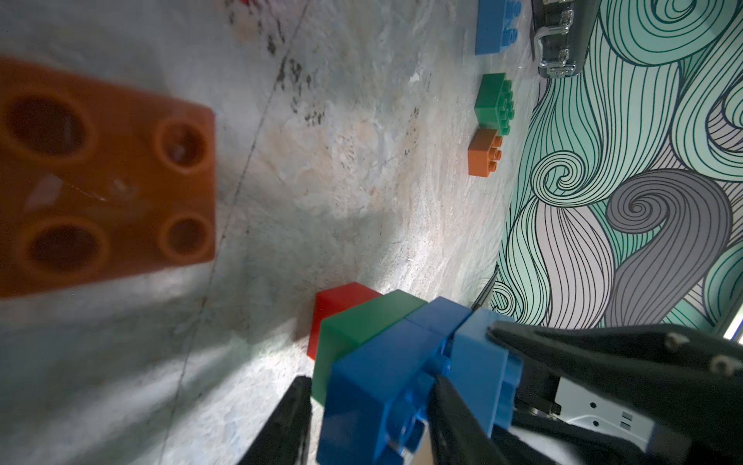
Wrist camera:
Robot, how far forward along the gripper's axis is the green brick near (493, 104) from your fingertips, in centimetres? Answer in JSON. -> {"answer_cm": 20.4}
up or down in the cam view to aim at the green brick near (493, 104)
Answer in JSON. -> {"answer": "up"}
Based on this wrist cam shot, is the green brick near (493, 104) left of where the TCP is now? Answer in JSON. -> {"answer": false}
